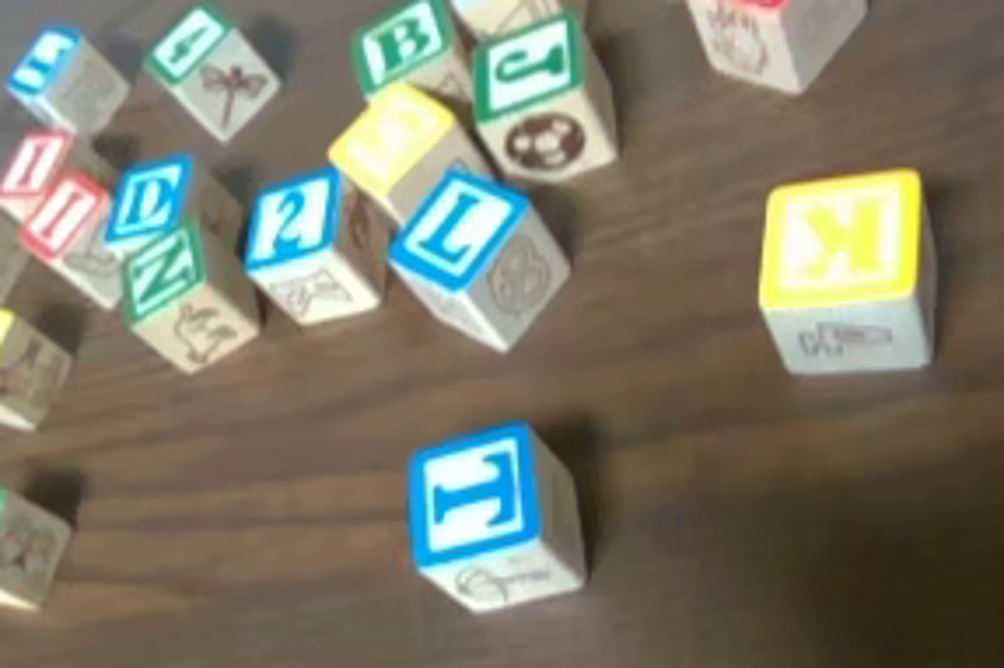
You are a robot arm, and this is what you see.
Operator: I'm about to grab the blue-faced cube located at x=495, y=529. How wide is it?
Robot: 3.9 cm
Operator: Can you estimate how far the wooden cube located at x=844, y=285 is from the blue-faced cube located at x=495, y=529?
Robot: 8.7 cm
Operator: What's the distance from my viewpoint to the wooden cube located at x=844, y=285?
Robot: 22.8 cm
